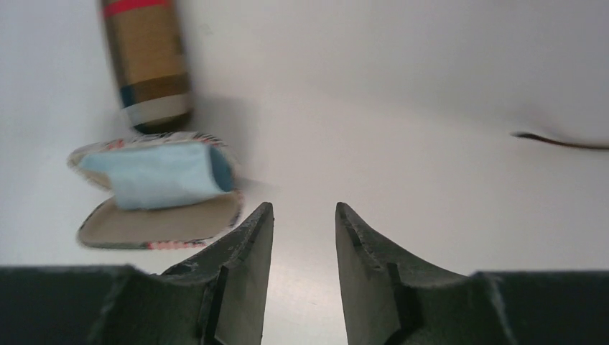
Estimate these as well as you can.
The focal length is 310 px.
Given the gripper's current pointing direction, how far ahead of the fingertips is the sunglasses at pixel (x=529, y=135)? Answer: 3.0 inches
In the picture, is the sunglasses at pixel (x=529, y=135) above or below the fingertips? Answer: above
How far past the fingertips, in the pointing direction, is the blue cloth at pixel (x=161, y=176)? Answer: 3.4 inches
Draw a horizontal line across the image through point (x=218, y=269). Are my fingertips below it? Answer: no
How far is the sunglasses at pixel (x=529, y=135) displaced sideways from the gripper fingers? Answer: right by 6.3 inches
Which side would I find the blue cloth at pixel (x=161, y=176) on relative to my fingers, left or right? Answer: left
